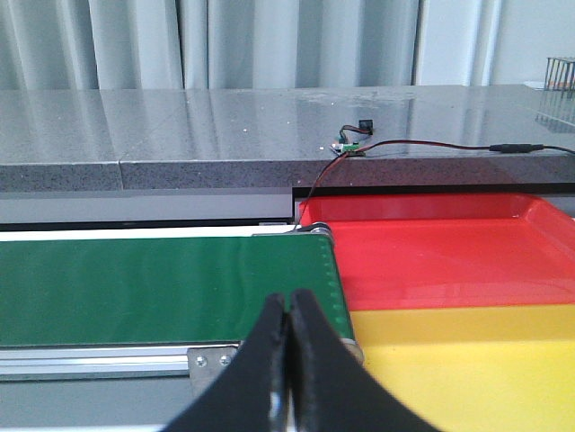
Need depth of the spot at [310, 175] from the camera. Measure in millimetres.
Around 574 millimetres

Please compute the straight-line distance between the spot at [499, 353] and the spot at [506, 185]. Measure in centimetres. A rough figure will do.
Around 30 centimetres

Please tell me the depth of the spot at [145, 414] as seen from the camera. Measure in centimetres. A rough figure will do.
Around 32 centimetres

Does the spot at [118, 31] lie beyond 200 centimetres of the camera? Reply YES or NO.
NO

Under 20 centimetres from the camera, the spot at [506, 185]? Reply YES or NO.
NO

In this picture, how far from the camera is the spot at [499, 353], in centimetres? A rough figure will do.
Around 37 centimetres

